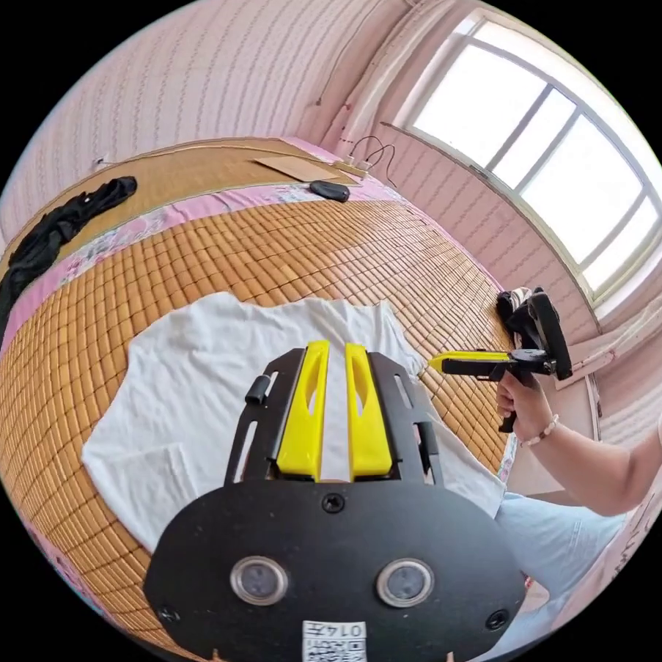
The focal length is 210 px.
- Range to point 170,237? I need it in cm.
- About 34.8 cm
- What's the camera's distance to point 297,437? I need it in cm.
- About 6.8 cm
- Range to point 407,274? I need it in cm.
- About 52.7 cm
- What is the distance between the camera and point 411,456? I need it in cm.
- About 5.9 cm
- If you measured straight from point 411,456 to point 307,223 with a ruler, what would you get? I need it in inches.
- About 22.6 in
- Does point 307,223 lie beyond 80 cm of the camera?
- No
